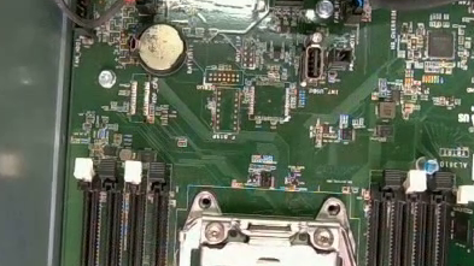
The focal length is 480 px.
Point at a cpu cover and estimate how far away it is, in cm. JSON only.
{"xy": [264, 237], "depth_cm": 20.3}
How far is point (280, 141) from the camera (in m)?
0.210
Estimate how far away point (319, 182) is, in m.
0.209
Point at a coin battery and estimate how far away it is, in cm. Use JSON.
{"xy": [159, 48], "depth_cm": 20.6}
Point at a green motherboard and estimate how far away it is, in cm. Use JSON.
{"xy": [230, 113], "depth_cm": 21.1}
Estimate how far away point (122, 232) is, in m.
0.208
